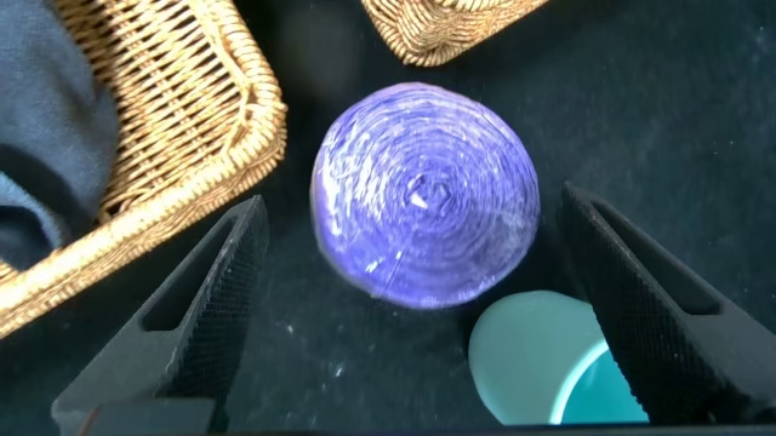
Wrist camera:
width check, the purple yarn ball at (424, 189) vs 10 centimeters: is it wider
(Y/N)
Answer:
N.
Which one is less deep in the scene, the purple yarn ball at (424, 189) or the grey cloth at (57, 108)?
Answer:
The purple yarn ball.
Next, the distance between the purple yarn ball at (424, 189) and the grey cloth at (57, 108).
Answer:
Around 15.3 centimeters.
